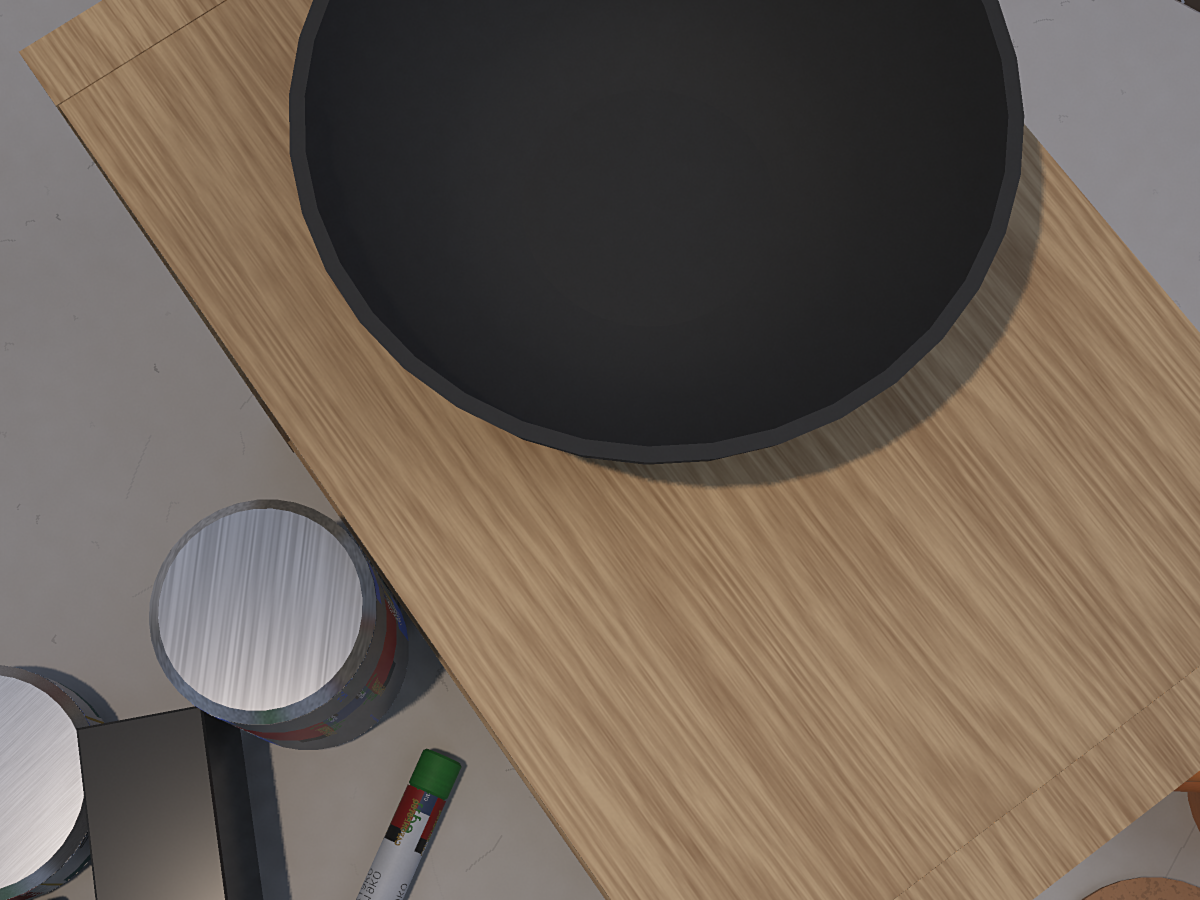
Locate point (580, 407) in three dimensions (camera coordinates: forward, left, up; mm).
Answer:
(351, 4, 9)

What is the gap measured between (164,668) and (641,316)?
262mm

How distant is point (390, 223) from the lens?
1.169ft

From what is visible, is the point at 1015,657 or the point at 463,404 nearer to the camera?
the point at 463,404

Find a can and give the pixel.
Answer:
(278, 625)

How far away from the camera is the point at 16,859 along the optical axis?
619 mm

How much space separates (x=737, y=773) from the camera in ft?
1.156

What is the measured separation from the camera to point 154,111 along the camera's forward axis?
1.272ft

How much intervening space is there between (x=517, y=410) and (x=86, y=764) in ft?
1.070

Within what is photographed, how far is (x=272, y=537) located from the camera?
0.571 metres

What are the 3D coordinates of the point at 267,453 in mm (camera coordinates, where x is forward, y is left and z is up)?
(692, 131, -1)

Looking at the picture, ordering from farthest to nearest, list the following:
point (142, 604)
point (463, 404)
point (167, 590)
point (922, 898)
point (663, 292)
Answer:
1. point (142, 604)
2. point (167, 590)
3. point (663, 292)
4. point (922, 898)
5. point (463, 404)

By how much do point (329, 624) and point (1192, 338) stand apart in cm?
29.7

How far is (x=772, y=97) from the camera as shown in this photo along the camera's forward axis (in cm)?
38.3

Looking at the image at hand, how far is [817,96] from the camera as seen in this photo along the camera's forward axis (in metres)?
0.378

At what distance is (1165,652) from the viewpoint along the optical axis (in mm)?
359

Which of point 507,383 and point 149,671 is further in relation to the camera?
point 149,671

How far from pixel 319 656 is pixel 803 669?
24.4cm
